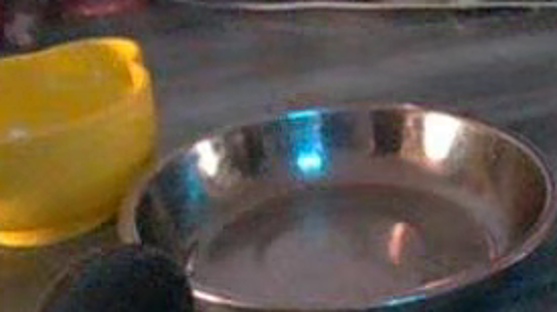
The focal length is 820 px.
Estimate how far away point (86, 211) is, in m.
0.319
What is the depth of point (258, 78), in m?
0.496
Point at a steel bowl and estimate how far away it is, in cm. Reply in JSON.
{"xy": [333, 223], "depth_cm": 33.3}
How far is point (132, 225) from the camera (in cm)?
28.5
